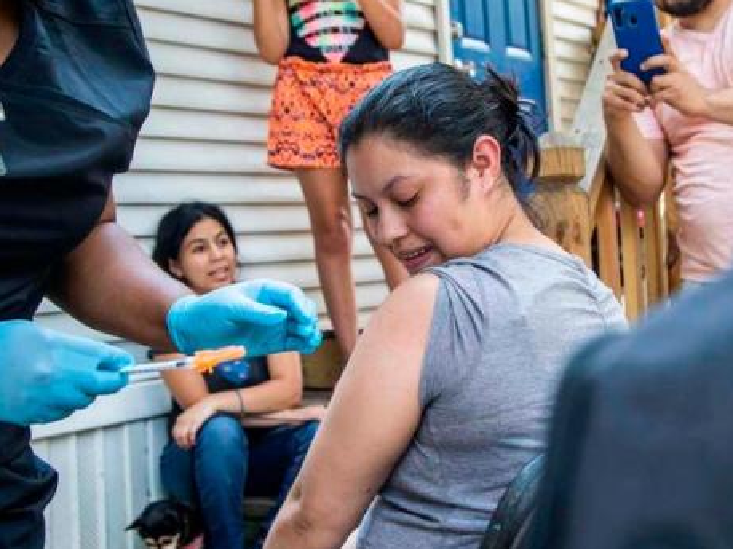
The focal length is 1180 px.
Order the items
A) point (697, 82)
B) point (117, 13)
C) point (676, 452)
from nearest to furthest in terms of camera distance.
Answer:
point (676, 452) < point (117, 13) < point (697, 82)

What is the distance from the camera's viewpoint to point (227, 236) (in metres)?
4.08

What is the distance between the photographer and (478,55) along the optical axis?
662cm

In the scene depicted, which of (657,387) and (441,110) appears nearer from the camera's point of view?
(657,387)

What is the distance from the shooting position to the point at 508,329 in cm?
168

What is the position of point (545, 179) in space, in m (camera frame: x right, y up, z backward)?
(0.46, 0.24, -3.00)

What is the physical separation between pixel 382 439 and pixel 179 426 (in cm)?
207

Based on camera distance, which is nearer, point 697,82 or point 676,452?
point 676,452

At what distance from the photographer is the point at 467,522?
165 cm

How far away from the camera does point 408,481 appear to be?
5.55 feet

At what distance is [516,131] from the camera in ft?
7.15

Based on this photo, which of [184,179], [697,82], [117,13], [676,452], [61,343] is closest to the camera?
[676,452]

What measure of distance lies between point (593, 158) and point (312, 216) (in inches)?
49.5

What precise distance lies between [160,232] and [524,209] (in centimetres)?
213

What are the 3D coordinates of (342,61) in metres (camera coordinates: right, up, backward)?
(-0.09, 0.78, -4.32)

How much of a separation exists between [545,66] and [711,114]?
14.3ft

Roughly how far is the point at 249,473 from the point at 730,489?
3.31 m

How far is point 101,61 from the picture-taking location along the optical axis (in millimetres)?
1749

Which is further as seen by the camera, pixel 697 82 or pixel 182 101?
pixel 182 101

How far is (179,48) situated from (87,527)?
1872 millimetres

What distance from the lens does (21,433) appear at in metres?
1.66

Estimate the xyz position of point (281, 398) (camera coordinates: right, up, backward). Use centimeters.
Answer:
(-27, -40, -380)

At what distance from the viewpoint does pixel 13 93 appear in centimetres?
156
